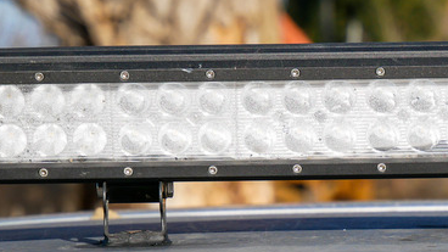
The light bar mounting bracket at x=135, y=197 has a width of 4.8 cm.
